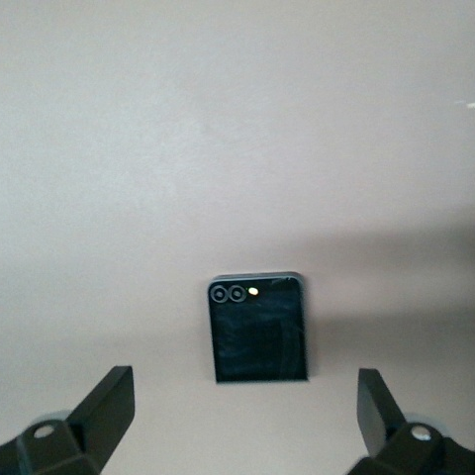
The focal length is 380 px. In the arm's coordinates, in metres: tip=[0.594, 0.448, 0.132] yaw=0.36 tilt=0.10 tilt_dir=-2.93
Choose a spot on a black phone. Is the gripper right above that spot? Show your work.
Black phone: at (257, 332)
Going straight down, the gripper lands at: (274, 302)
Gap right in the picture: about -0.013 m
Gap up in the picture: about -0.024 m
Picture right, in the arm's axes = (cos(yaw), sin(yaw)) = (cos(0.36), sin(0.36)) = (0.936, 0.352)
Picture up, in the arm's axes = (-sin(yaw), cos(yaw)) = (-0.352, 0.936)
Move = gap right * picture right + gap up * picture up = -0.013 * (0.936, 0.352) + (-0.024) * (-0.352, 0.936) = (-0.004, -0.027) m
Goal = tip + move = (0.594, 0.448) + (-0.004, -0.027) = (0.590, 0.421) m
Length of the move = sqrt((-0.004)^2 + (-0.027)^2) = 0.027 m
Lined up (within 0.02 m)? 0.027 >= 0.02, so no
